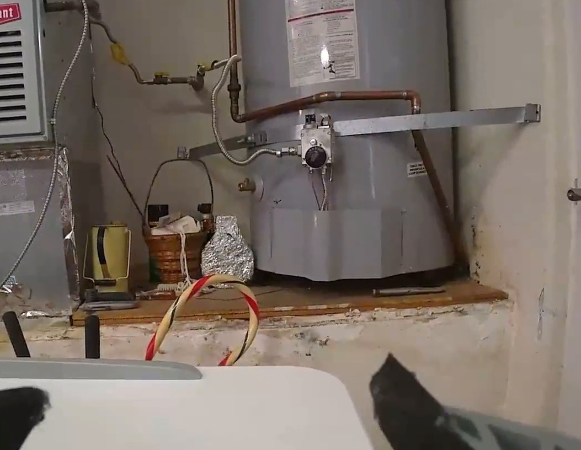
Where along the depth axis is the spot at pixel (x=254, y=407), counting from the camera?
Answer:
37.2 centimeters from the camera.
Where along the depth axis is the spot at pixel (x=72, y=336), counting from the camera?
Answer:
122.6 centimeters from the camera.
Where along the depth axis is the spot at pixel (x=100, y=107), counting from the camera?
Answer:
189.8 centimeters from the camera.
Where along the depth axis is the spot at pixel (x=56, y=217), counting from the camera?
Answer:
137.2 centimeters from the camera.
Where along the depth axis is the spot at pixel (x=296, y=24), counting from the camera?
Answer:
146.7 centimeters from the camera.
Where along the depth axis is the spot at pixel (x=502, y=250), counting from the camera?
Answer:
149.3 centimeters from the camera.
